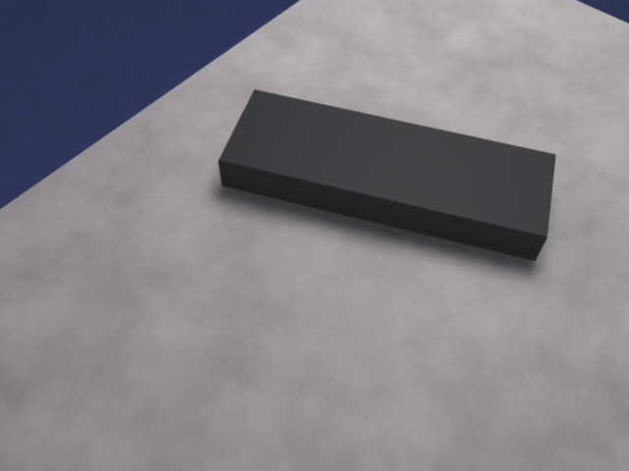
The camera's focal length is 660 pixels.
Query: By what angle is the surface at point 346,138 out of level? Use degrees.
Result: 0
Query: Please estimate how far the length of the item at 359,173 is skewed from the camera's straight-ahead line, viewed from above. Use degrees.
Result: 75
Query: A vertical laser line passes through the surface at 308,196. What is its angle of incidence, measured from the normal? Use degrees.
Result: 90
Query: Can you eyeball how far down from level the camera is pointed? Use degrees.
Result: 55
